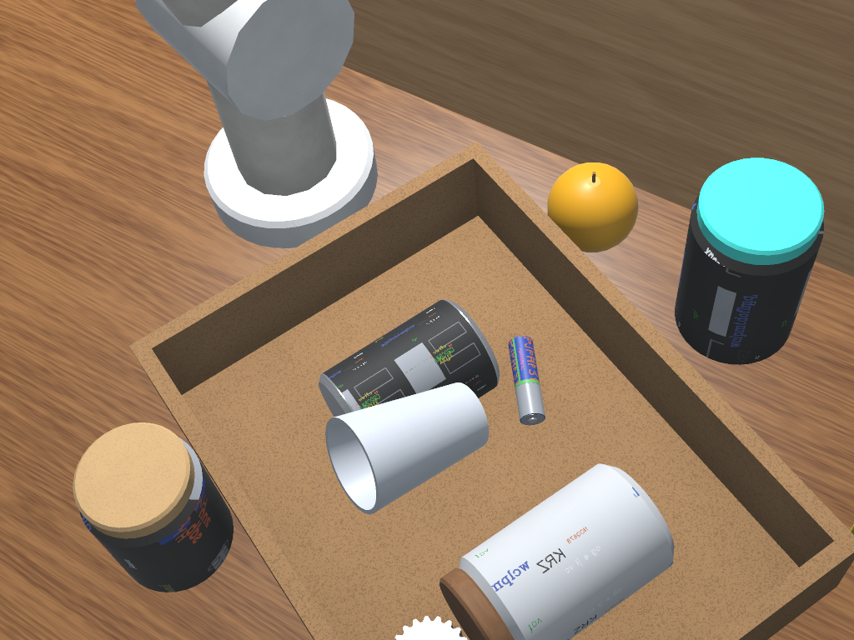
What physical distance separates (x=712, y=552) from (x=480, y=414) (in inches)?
7.17

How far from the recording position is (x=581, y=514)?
0.712 metres

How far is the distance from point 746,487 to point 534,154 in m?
0.344

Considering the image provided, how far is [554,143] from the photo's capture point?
1328mm

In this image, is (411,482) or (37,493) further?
(37,493)

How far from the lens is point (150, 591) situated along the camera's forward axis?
79.7 centimetres

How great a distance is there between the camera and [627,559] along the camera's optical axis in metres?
0.705

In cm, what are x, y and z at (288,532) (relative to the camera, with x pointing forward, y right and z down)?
(80.7, -9.6, 14.8)

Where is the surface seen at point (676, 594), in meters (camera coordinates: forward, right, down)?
(0.759, 0.164, 0.180)

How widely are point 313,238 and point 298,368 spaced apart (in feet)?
0.332

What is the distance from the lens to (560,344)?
0.867 meters

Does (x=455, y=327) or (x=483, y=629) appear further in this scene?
(x=455, y=327)

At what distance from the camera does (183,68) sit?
105.8cm

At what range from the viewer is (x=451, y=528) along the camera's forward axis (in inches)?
31.40

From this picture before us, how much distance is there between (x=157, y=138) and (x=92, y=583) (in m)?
0.403

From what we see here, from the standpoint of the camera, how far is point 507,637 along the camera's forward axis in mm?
688
